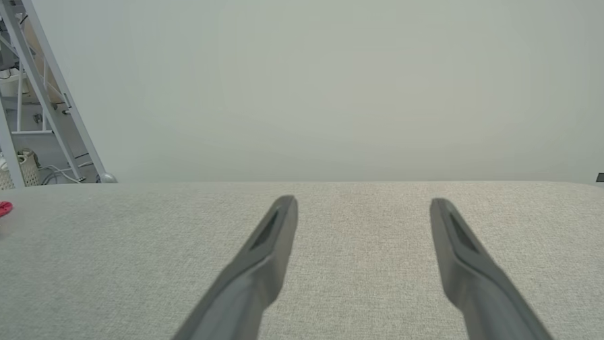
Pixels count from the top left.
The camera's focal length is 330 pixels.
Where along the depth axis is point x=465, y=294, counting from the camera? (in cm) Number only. 7.2
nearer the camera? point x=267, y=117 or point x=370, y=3 point x=370, y=3
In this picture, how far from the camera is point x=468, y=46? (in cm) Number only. 52.0
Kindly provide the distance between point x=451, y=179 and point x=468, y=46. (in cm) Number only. 25.7
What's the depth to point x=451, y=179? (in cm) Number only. 63.9
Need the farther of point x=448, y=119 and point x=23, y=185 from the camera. point x=23, y=185
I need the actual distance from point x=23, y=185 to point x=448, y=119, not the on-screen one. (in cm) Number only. 146.9
